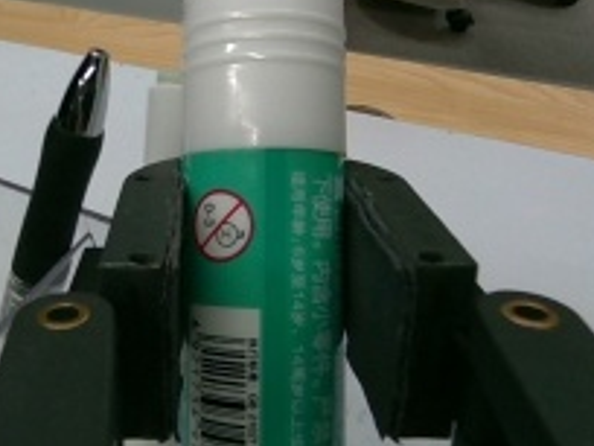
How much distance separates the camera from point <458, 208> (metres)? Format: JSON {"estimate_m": 0.289}
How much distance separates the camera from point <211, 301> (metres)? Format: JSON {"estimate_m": 0.076}
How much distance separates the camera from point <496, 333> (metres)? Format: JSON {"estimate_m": 0.065}
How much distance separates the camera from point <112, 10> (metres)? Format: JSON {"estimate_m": 1.577}
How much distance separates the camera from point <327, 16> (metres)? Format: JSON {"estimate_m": 0.079}
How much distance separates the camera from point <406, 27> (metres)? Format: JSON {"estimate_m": 1.662}
